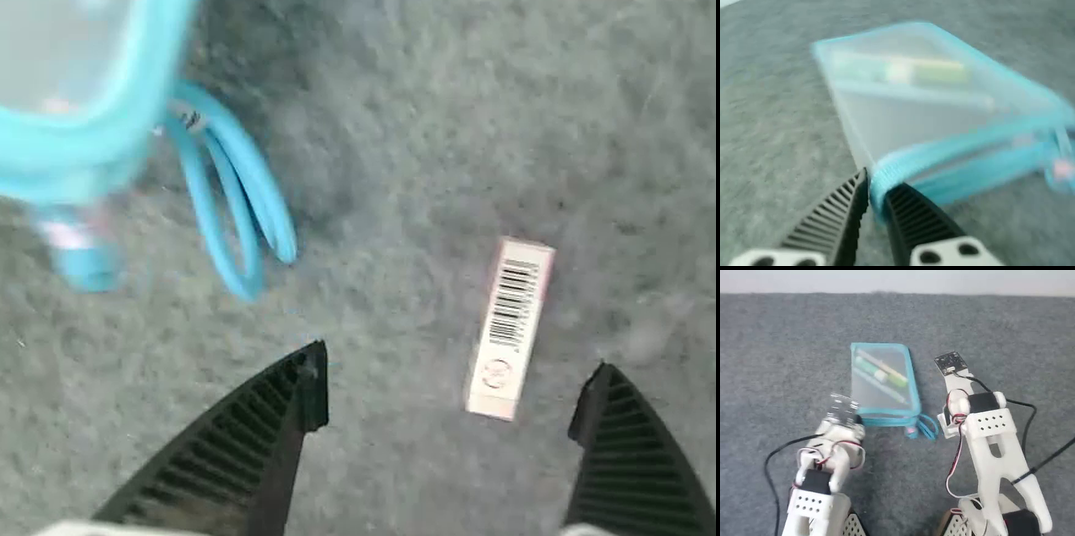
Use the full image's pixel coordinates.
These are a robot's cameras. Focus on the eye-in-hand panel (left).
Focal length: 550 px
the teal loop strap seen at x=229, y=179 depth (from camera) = 17.3 centimetres
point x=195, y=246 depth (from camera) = 18.5 centimetres
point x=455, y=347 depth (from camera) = 19.3 centimetres
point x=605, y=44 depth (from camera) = 16.9 centimetres
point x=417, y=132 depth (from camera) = 17.6 centimetres
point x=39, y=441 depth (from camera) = 20.3 centimetres
